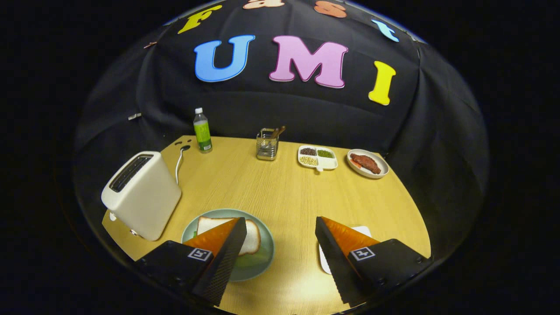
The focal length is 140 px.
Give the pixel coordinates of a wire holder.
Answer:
(267,144)

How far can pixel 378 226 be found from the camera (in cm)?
30.0

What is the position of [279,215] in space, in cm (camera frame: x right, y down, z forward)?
(-1.1, 15.2, 34.2)

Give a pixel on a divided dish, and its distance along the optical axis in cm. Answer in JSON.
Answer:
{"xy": [318, 157], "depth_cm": 56.0}

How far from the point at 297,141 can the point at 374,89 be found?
1.790 ft

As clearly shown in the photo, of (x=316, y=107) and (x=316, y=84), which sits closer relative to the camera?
(x=316, y=84)

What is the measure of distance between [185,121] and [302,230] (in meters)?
0.891

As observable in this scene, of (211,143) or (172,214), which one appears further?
(211,143)

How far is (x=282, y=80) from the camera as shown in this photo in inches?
21.81

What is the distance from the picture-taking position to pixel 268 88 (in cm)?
58.1

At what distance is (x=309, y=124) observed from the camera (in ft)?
2.281

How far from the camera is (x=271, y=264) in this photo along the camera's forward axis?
0.733 feet

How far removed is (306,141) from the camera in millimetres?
756

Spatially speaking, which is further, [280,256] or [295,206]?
[295,206]

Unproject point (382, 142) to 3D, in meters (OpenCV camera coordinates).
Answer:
(0.614, -0.150, 0.734)

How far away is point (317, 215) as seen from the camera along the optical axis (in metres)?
0.346

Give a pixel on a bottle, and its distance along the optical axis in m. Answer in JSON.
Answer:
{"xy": [202, 131], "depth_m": 0.517}

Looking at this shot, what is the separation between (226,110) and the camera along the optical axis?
0.657 metres

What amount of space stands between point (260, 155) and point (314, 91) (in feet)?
1.381

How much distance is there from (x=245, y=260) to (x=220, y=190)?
25.6 centimetres

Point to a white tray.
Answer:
(325,262)
